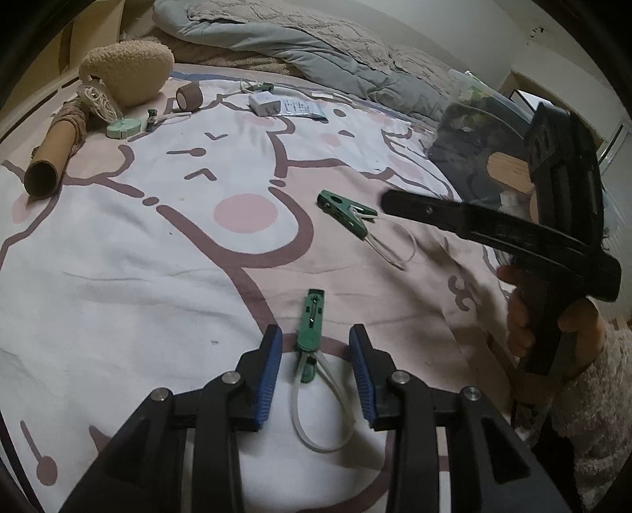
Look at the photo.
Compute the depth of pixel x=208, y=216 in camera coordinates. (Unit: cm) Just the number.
15.6
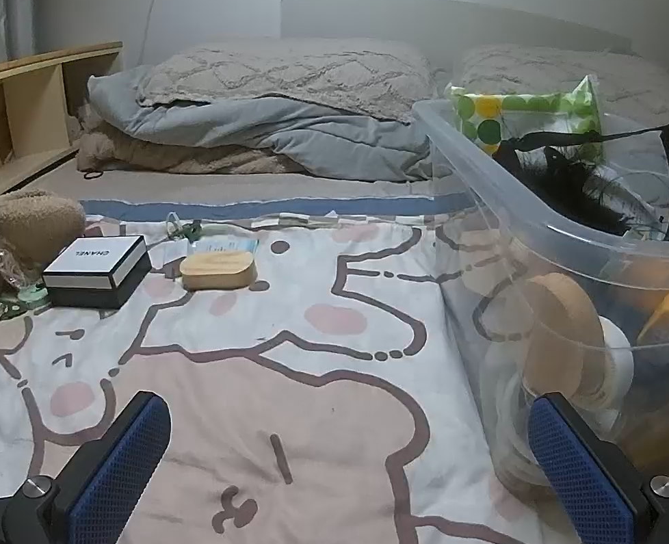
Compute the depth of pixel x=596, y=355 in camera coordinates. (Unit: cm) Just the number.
16.5
